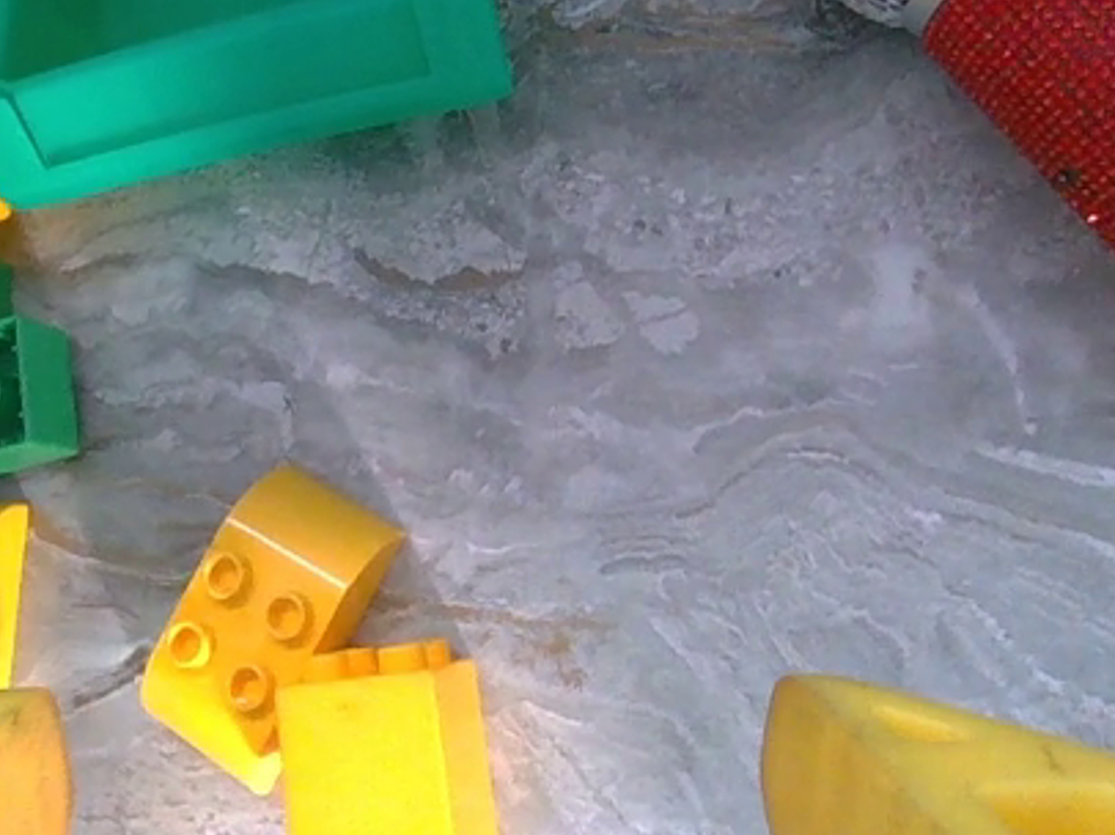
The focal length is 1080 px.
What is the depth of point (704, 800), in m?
0.20
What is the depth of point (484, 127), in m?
0.25
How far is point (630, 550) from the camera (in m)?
0.22
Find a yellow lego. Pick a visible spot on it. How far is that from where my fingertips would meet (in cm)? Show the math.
Where the fingertips would meet: at (416, 737), depth ≈ 9.3 cm
Yellow lego: at (295, 564), depth ≈ 22.0 cm
Ahead = object depth − fingertip depth = 22.0 − 9.3 = 12.7 cm
Right of the fingertips ≈ -2.3 cm
Down from the fingertips ≈ 1.2 cm
Straight-line distance = √(ahead² + right² + down²) = √(12.7² + (-2.3)² + 1.2²) = 13.0 cm
